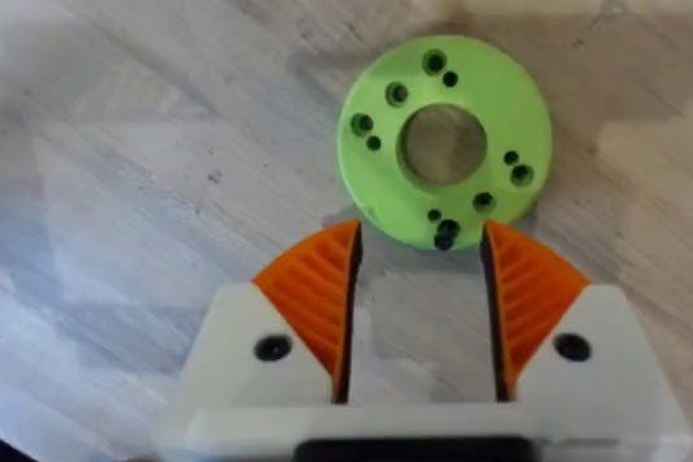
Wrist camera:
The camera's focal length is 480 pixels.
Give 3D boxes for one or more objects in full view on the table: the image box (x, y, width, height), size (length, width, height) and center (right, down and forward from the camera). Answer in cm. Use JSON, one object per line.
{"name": "green ring disc", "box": [337, 35, 215, 214], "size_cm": [8.7, 8.5, 2.0], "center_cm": [4.1, -3.8, 20.3]}

